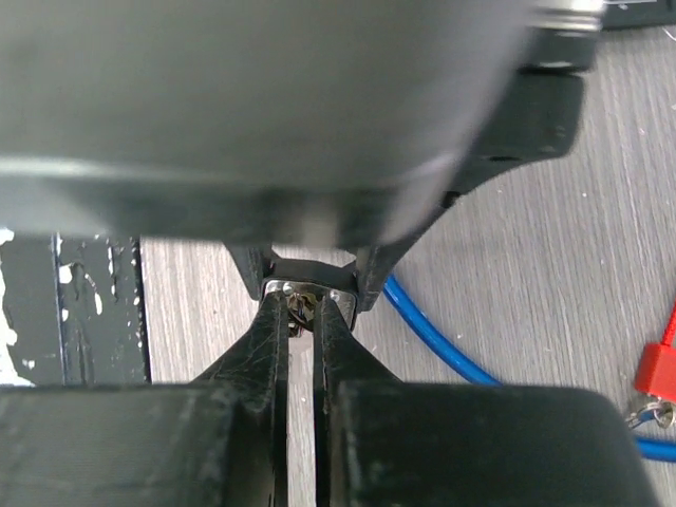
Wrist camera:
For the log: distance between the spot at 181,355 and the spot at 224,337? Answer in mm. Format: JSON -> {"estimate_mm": 34}
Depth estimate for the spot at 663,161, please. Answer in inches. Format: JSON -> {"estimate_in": 12}
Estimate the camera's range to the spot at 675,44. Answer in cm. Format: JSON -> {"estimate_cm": 30}
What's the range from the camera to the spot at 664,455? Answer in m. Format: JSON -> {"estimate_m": 0.28}
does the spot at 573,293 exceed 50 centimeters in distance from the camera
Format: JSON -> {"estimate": false}
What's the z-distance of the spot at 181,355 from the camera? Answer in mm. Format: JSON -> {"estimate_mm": 315}
